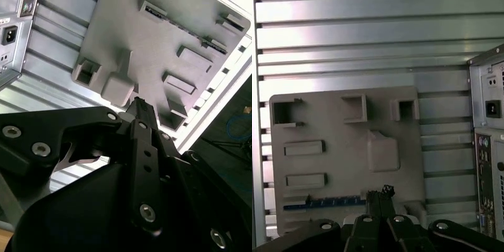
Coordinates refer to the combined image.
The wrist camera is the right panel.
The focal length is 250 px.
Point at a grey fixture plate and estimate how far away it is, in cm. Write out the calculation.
Pixel: (346, 139)
Endpoints: (273, 165), (422, 155)
Size in the image = sqrt((422 - 273)^2 + (165 - 155)^2) = 149 px
Physical size: about 21.8 cm
Distance = focal length * physical size / size in the image = 250 * 21.8 / 149 = 36.6 cm
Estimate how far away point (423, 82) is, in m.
0.38
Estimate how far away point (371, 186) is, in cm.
36.2
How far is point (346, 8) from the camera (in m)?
0.38
